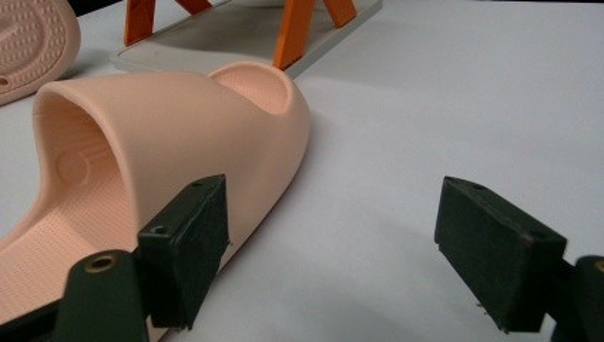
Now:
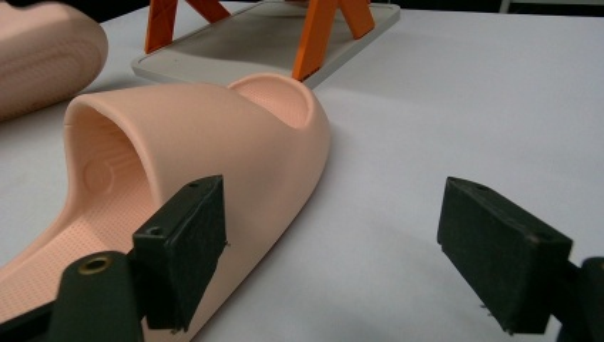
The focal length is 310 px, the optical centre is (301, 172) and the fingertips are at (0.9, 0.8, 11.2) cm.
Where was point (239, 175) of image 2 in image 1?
[216, 160]
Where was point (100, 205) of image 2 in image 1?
[75, 197]
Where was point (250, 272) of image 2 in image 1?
[231, 259]
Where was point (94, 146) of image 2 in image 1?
[67, 136]
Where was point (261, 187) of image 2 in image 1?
[239, 173]
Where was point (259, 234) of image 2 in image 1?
[239, 220]
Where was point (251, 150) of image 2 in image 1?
[227, 136]
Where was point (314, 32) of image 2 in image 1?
[294, 20]
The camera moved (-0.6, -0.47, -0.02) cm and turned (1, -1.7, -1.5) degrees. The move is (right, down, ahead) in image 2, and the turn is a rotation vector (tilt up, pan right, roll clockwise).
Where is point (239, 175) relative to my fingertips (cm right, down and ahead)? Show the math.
Same point in image 1: (216, 160)
Lens distortion: small
With the camera's turn undone = (216, 160) rotated by (-1, 1.7, 1.5) degrees = (226, 163)
Disparity in x = 226 - 239 = -13 px
Pixels from centre = 226 - 301 = -75 px
Depth = (focal length * move right - pixels from centre * move ahead) / disparity = (310 * (-0.6) - (-75) * (-0.02)) / (-13) = (-186 - 1.5) / (-13) = -187.5 / (-13) = 14.4 cm
Right of the camera = (x - centre x) * depth / focal length = (239 - 301) * 14.4 / 310 = -2.9 cm
Down from the camera = (y - centre y) * depth / focal length = (175 - 172) * 14.4 / 310 = 0.1 cm
From the fingertips = (right, down, depth) - fingertips = (-2.9, 0.1, 14.4) - (0.9, 0.8, 11.2) = (-3.8, -0.7, 3.2) cm
Between the fingers? no
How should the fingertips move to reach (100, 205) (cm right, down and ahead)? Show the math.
Same point in image 1: (75, 197)
Lens distortion: small, but the parallax is too slight for a reliable depth
Estimated depth ≈ 15.9 cm
Right of the camera = (x - centre x) * depth / focal length = (100 - 301) * 15.9 / 310 = -10.3 cm
Down from the camera = (y - centre y) * depth / focal length = (205 - 172) * 15.9 / 310 = 1.7 cm
From the fingertips = (right, down, depth) - fingertips = (-10.3, 1.7, 15.9) - (0.9, 0.8, 11.2) = (-11.2, 0.9, 4.7) cm
Between the fingers? no
